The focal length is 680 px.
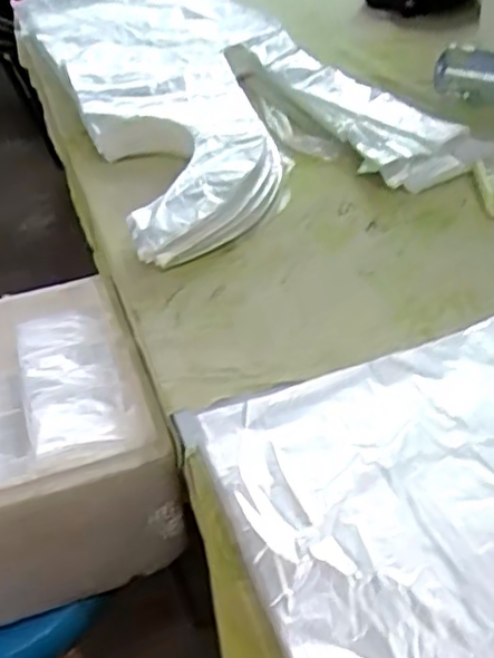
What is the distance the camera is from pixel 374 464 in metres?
0.408

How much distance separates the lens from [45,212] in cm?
238.8

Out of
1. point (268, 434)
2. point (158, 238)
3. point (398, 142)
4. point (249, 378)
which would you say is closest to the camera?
point (268, 434)

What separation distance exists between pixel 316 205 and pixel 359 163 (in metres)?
0.097

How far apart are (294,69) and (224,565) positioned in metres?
0.703

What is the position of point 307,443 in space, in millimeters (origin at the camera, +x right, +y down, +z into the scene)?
(38, 72, 425)

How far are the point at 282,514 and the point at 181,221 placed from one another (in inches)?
12.63

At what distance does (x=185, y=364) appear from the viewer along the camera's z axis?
1.717ft

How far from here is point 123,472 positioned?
523mm

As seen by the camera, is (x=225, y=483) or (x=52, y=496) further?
(x=52, y=496)

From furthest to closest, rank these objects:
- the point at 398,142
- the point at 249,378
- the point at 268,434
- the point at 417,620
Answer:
the point at 398,142
the point at 249,378
the point at 268,434
the point at 417,620

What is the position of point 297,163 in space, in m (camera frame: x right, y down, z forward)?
(0.055, -0.182, 0.755)

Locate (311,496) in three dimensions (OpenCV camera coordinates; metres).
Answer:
(0.038, 0.098, 0.395)

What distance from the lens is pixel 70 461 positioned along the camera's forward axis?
20.61 inches

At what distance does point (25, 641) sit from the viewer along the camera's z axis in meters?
0.592

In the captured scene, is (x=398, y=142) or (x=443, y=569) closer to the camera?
(x=443, y=569)

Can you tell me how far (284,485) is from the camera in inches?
15.83

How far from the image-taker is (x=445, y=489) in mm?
390

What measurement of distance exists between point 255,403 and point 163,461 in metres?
0.119

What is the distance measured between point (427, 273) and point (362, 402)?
17.7cm

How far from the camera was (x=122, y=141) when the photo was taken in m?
0.801

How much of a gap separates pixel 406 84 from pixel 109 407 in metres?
0.586

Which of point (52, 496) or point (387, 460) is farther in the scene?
point (52, 496)
